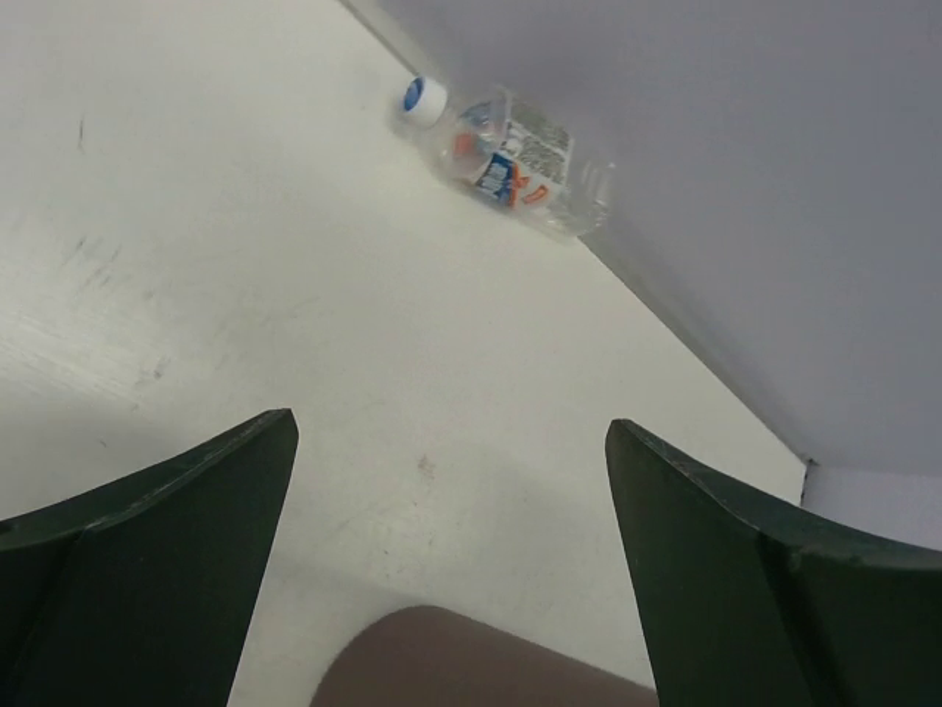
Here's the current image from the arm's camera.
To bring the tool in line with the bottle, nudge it right.
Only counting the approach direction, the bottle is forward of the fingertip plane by 11.6 inches.
